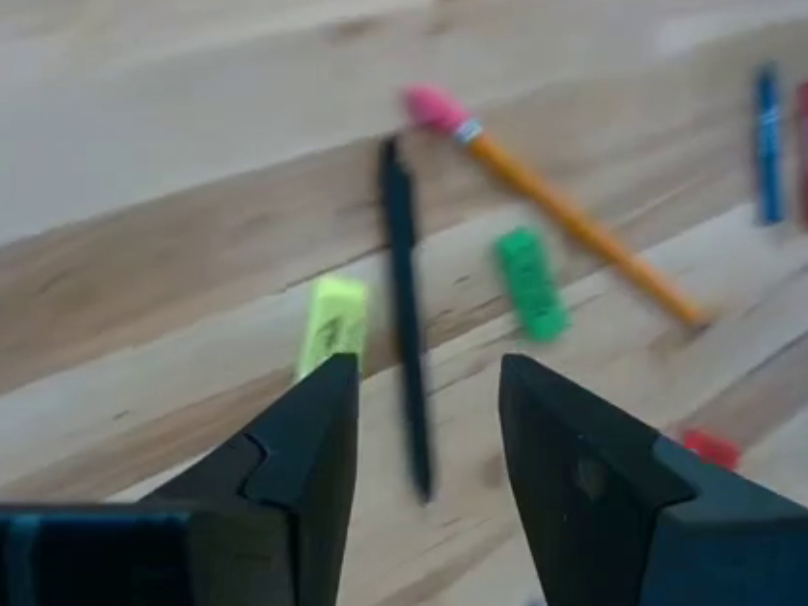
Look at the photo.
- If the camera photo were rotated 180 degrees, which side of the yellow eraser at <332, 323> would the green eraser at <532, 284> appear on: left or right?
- Left
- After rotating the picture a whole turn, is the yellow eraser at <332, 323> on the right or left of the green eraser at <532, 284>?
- Left
